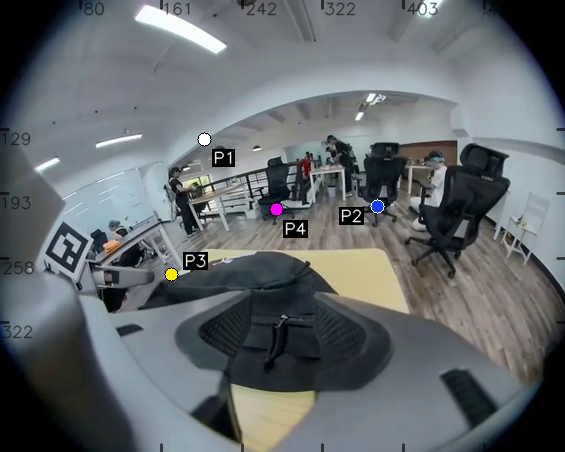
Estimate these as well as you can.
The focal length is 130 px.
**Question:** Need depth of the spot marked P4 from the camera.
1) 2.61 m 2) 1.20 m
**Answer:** 1) 2.61 m

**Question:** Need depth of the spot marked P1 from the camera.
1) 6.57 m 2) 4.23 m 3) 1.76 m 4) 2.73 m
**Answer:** 4) 2.73 m

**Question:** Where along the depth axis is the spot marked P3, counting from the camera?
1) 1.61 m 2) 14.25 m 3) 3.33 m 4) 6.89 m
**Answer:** 1) 1.61 m

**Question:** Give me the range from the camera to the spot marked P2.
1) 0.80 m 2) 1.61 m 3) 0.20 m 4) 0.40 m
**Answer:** 2) 1.61 m

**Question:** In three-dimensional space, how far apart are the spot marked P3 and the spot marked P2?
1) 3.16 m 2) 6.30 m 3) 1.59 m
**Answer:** 1) 3.16 m

